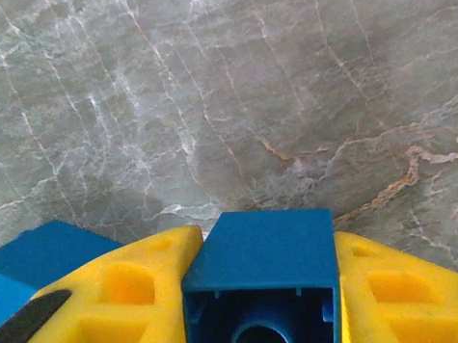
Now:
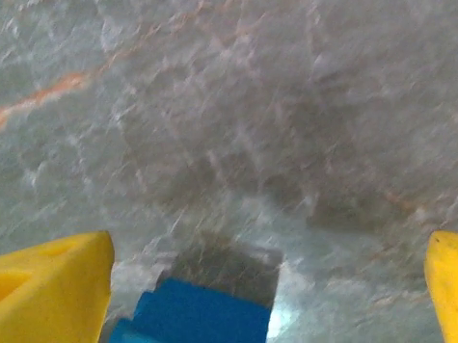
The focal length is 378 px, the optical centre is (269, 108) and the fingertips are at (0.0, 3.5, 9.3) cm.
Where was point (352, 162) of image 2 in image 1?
[229, 109]
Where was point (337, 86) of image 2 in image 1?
[216, 26]
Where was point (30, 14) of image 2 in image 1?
out of view
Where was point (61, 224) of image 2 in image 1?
out of view
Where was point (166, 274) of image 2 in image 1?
[52, 215]
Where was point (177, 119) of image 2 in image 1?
[60, 60]
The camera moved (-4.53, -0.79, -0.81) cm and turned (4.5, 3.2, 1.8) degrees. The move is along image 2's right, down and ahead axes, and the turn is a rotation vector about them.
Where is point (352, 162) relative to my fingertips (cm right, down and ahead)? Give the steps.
Match in image 1: (229, 109)
Lens distortion: small
Without the rotation = (229, 109) rotated by (-4.5, -3.2, -1.8) degrees = (208, 140)
Parallax in x = 208 - 352 = -144 px
Pixels from centre = 208 - 269 = -61 px
Depth = (focal length * move right - pixels from centre * move ahead) / parallax = (378 * (-4.53) - (-61) * (-0.81)) / (-144) = (-1712.34 - 49.41) / (-144) = -1761.75 / (-144) = 12.2 cm
Right of the camera = (x - centre x) * depth / focal length = (352 - 269) * 12.2 / 378 = 2.7 cm
Down from the camera = (y - centre y) * depth / focal length = (162 - 108) * 12.2 / 378 = 1.7 cm
Offset = (right, down, depth) - fingertips = (2.7, 1.7, 12.2) - (0.0, 3.5, 9.3) = (2.7, -1.8, 2.9) cm
Between the fingers? no
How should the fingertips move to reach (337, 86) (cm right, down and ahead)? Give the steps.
Match in image 1: (216, 26)
Lens distortion: small
Without the rotation = (216, 26) rotated by (-4.5, -3.2, -1.8) degrees = (193, 58)
Parallax in x = 193 - 337 = -144 px
Pixels from centre = 193 - 269 = -76 px
Depth = (focal length * move right - pixels from centre * move ahead) / parallax = (378 * (-4.53) - (-76) * (-0.81)) / (-144) = (-1712.34 - 61.56) / (-144) = -1773.9 / (-144) = 12.3 cm
Right of the camera = (x - centre x) * depth / focal length = (337 - 269) * 12.3 / 378 = 2.2 cm
Down from the camera = (y - centre y) * depth / focal length = (86 - 108) * 12.3 / 378 = -0.7 cm
Offset = (right, down, depth) - fingertips = (2.2, -0.7, 12.3) - (0.0, 3.5, 9.3) = (2.2, -4.2, 3.0) cm
Between the fingers? no
